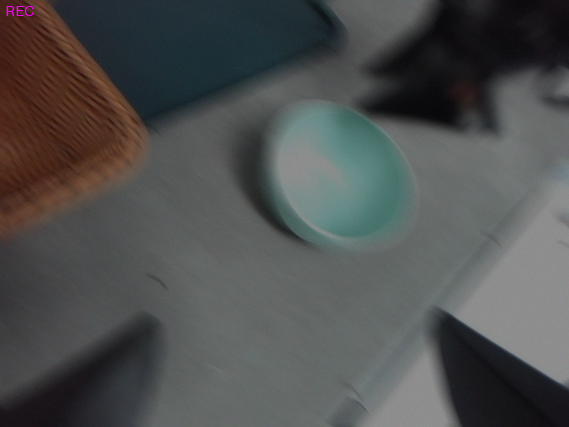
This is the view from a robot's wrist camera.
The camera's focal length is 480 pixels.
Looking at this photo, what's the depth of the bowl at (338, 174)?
426mm
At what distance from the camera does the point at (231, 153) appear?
397mm
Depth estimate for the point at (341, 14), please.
522mm
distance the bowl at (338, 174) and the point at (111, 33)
220mm
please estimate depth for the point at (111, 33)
395mm
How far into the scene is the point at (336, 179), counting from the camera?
426mm
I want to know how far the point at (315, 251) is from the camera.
388mm
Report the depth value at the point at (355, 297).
384mm
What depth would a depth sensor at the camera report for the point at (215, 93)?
405mm
